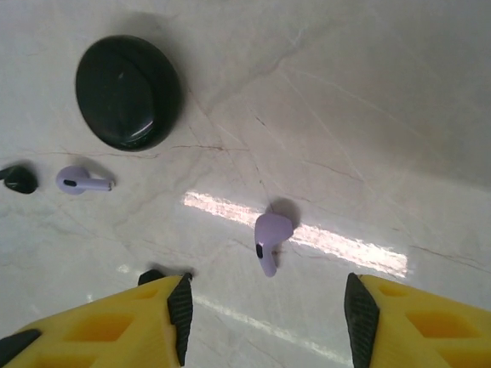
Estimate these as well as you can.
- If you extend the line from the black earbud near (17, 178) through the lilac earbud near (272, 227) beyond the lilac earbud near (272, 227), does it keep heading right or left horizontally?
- right
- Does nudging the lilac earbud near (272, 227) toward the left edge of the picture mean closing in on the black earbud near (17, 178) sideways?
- yes
